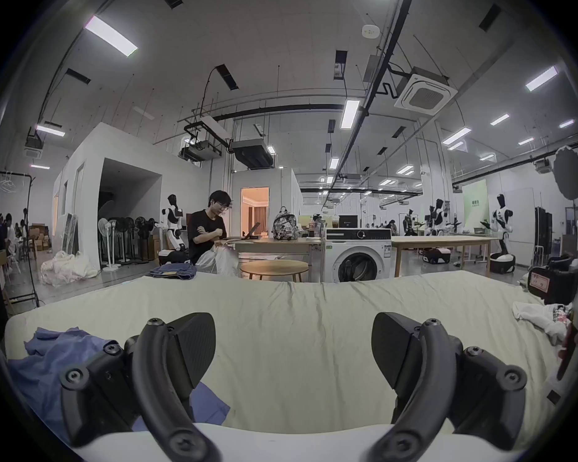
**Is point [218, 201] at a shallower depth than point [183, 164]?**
yes

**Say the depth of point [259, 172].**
22.0 ft

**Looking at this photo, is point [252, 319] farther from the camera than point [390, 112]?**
no

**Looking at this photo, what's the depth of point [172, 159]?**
14.6 ft

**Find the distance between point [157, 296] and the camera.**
1.8 ft

